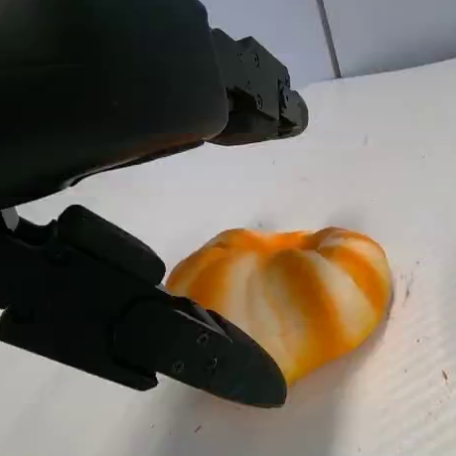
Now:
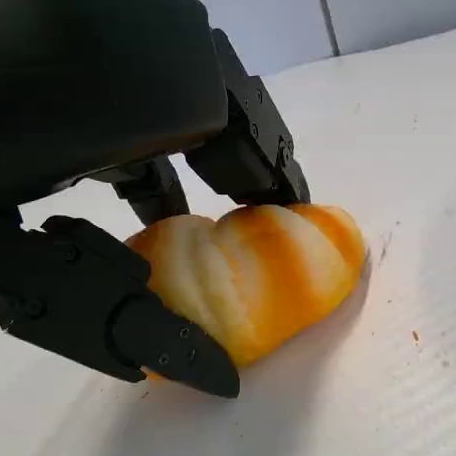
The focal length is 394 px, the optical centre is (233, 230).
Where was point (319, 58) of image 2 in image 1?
[321, 79]
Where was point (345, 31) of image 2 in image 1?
[347, 55]
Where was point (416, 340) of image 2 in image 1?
[446, 379]
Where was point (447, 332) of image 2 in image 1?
out of view
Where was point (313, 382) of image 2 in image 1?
[355, 418]
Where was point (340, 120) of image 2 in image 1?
[350, 150]
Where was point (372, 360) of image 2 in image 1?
[406, 397]
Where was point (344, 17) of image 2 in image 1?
[347, 42]
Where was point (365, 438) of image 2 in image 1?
out of view
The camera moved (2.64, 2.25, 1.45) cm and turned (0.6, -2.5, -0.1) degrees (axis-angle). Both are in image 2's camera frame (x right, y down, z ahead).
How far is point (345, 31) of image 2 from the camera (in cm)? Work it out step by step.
Same point in image 1: (347, 55)
Lens distortion: small
With the camera's turn undone = (347, 55) rotated by (-0.6, 2.5, 0.1) degrees = (366, 58)
Disparity in y = 58 - 31 = 27 px
Pixels from centre = 58 - 230 = -172 px
Depth = (focal length · move down - pixels from centre · move ahead) / disparity = (394 · 2.25 - (-172) · 1.45) / 27 = (886.5 - (-249.4)) / 27 = 1135.9 / 27 = 42.1 cm
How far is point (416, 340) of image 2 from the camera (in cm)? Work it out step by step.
Same point in image 1: (446, 379)
Lens distortion: small
With the camera's turn undone = (446, 379) rotated by (-0.6, 2.5, 0.1) degrees = (469, 388)
Disparity in x = 469 - 416 = 53 px
Pixels from centre = 469 - 233 = 236 px
Depth = (focal length · move right - pixels from centre · move ahead) / disparity = (394 · 2.64 - 236 · 1.45) / 53 = (1040.16 - 342.2) / 53 = 697.96 / 53 = 13.2 cm
